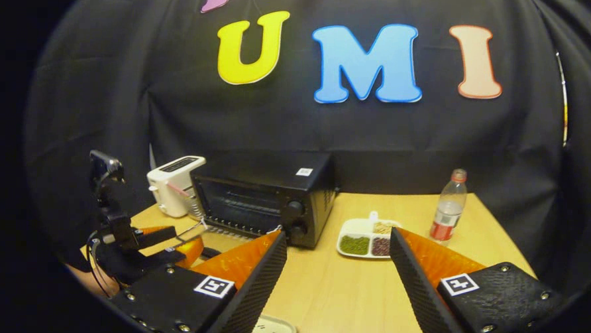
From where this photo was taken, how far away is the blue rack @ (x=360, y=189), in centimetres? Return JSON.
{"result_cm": null}
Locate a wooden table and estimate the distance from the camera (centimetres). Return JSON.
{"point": [347, 299], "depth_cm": 31.5}
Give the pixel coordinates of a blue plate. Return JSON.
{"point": null}
